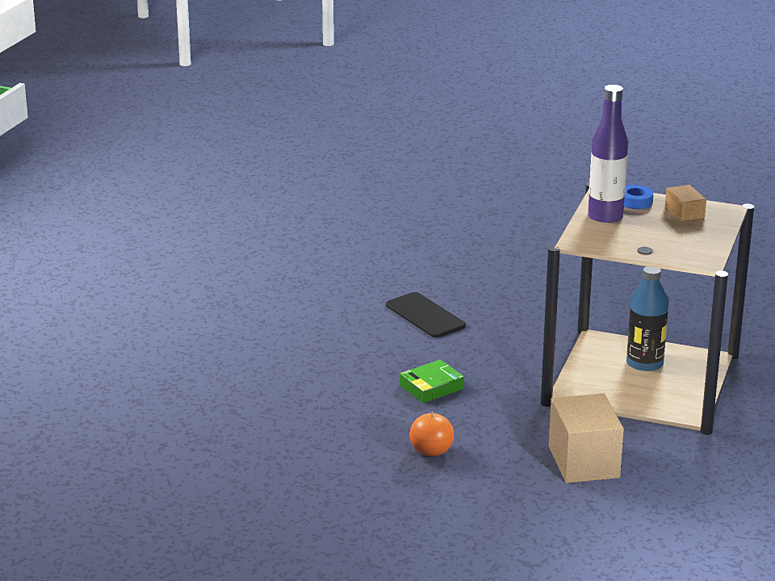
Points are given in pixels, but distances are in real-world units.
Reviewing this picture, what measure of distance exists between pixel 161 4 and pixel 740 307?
89.57 inches

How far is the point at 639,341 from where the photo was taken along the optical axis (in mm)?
3250

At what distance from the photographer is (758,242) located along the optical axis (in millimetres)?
3742

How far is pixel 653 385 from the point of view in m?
3.230

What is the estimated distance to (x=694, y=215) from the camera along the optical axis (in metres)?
3.142

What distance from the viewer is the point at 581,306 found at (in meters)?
3.378

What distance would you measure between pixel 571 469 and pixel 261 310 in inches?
30.86

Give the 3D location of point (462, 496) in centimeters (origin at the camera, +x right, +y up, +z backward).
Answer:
(11.9, -32.6, -293.8)

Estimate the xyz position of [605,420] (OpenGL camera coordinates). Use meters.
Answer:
(0.347, -0.208, -2.961)

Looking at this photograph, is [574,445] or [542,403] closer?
[574,445]

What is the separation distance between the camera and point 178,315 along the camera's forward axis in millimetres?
3463

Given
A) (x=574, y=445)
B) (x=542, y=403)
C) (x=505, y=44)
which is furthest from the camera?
(x=505, y=44)

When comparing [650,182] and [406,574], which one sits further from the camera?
[650,182]

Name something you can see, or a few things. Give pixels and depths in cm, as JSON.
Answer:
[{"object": "box", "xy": [431, 381], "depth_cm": 320.4}, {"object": "phone", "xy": [425, 315], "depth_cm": 345.1}]

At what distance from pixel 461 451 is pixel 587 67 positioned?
1.792m

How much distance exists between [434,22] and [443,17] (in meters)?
0.045

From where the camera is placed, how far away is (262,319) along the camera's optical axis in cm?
345.3

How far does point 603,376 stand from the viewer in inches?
128.21
